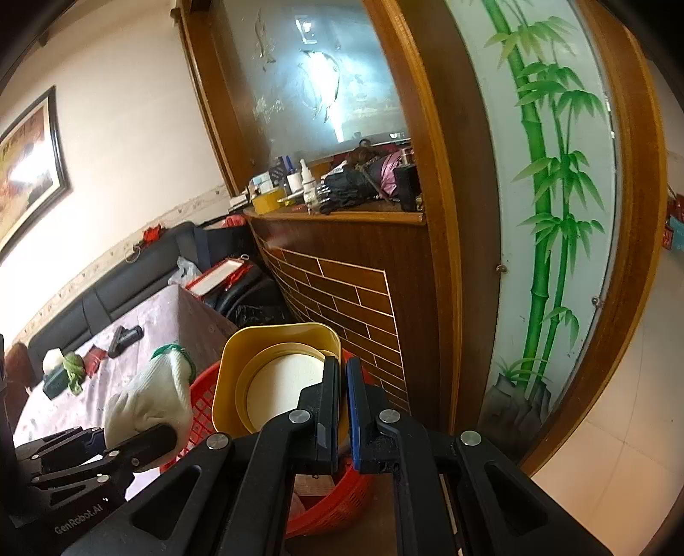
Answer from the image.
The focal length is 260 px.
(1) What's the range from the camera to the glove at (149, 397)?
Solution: ~0.124 m.
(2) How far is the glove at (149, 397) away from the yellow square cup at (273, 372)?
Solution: ~0.087 m.
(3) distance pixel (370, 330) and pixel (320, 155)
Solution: ~0.504 m.
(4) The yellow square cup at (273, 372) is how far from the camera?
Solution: ~0.134 m.
